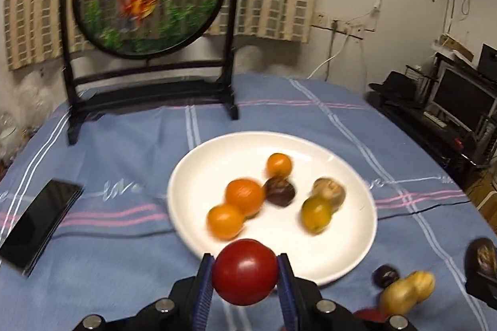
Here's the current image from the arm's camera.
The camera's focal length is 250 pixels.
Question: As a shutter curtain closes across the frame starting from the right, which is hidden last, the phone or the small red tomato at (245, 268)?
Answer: the phone

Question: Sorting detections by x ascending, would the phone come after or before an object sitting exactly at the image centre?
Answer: before

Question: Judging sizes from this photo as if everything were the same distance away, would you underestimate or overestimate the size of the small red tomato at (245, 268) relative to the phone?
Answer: overestimate

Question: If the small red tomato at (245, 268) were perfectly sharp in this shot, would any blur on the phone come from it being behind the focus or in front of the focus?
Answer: behind the focus

